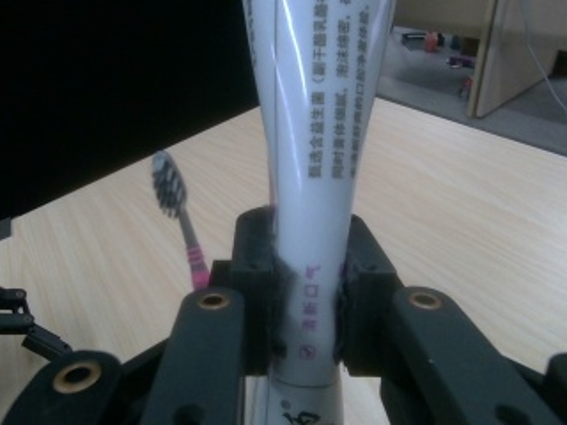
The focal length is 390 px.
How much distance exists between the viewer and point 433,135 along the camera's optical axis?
0.502 meters

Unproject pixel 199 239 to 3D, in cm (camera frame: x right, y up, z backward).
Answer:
(-9.0, -2.9, -40.3)

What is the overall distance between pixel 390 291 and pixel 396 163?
409mm

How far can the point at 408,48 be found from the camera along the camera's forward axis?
7.553 ft

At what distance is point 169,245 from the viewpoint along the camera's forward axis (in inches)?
15.89

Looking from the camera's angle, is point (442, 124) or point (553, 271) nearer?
point (553, 271)

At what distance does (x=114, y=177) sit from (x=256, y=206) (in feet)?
0.734

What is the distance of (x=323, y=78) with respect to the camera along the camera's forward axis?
0.068 m

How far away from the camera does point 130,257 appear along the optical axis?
0.397 metres

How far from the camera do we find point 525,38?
1.435 metres

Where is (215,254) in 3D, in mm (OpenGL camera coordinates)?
(-69, -42, -385)

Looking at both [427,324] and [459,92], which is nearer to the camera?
[427,324]

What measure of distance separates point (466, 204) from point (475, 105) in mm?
1372

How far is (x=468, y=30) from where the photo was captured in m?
1.492

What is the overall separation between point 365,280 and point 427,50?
247.4cm

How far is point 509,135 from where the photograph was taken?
150.1 centimetres

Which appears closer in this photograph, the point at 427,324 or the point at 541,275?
the point at 427,324

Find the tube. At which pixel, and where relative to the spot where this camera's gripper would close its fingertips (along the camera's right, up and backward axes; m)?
[310,266], offset (0.004, -0.003, 0.033)
